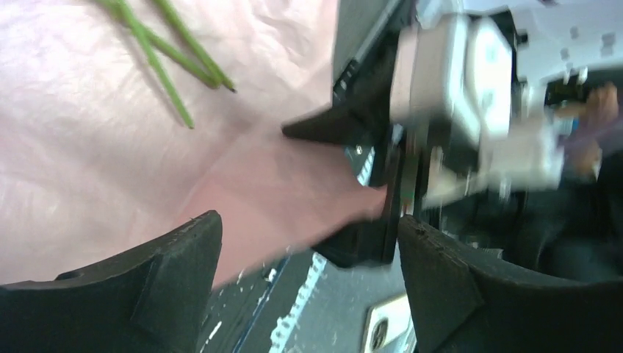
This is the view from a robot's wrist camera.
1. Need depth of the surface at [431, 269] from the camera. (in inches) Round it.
Somewhere near 4 inches.
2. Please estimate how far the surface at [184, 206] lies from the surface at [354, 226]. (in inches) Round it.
~5 inches
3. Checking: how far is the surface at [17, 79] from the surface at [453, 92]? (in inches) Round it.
It's about 7 inches.
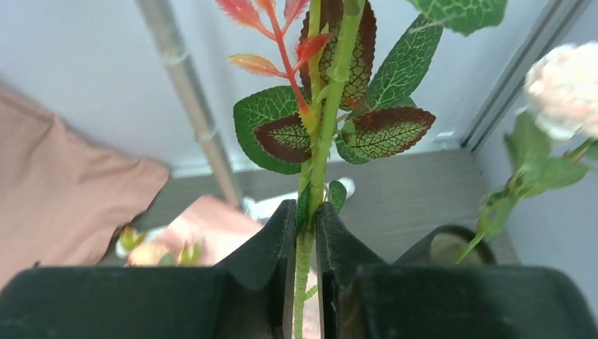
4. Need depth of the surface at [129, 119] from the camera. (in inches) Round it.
Somewhere near 21 inches.
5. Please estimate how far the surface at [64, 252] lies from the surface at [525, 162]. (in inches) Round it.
~23 inches
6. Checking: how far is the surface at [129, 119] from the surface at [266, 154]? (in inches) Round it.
It's about 19 inches.
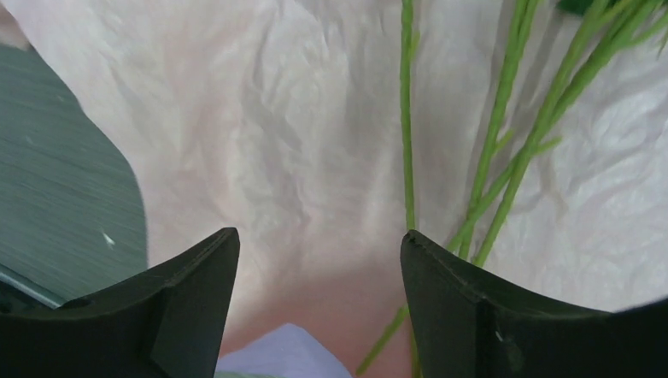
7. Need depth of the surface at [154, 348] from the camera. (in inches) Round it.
Somewhere near 3 inches.
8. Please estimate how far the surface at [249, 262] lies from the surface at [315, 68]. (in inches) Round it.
~6 inches
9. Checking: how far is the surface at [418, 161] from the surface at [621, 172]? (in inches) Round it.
It's about 4 inches.
